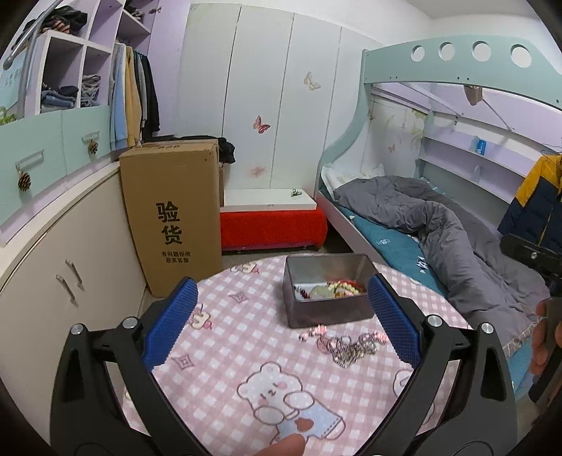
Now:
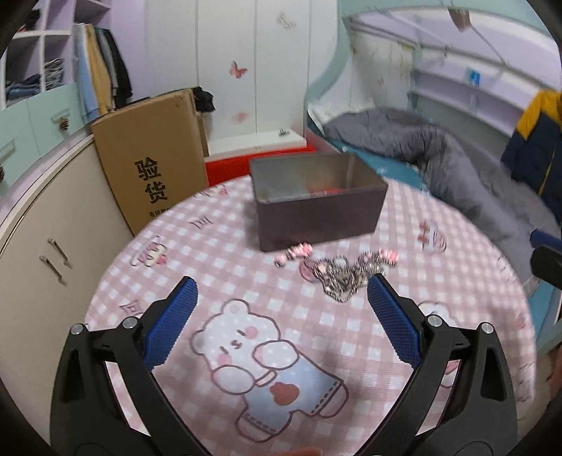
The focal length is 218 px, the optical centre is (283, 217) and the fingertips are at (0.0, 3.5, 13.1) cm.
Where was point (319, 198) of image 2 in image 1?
[336, 298]
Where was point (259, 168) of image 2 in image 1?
[293, 262]
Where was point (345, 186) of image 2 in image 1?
[354, 278]
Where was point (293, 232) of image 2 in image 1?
[314, 316]
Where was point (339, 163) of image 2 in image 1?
[352, 261]
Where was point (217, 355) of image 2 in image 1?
[257, 399]
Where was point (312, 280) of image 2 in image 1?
[325, 351]
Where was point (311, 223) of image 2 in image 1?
[329, 313]
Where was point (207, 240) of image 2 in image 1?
[245, 314]
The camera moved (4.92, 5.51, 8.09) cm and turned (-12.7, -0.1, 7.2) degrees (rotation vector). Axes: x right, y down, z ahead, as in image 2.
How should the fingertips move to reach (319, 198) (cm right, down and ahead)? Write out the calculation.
Match in image 1: (336, 298)
Lens distortion: too large to triangulate
Depth by eye ≈ 20.2 cm
Right of the camera = (x − centre x) × depth ÷ focal length = (319 − 283) × 20.2 ÷ 218 = 3.3 cm
Down from the camera = (y − centre y) × depth ÷ focal length = (198 − 217) × 20.2 ÷ 218 = -1.8 cm
From the fingertips = (right, down, depth) − fingertips = (3.3, -1.8, 20.2) − (0.0, 3.5, 13.1) = (3.3, -5.3, 7.1) cm
Between the fingers? no
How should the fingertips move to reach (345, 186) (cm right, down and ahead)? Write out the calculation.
Match in image 1: (354, 278)
Lens distortion: too large to triangulate
Depth by eye ≈ 31.2 cm
Right of the camera ≈ 9.2 cm
Down from the camera ≈ -4.6 cm
From the fingertips = (right, down, depth) − fingertips = (9.2, -4.6, 31.2) − (0.0, 3.5, 13.1) = (9.2, -8.1, 18.1) cm
Between the fingers? no
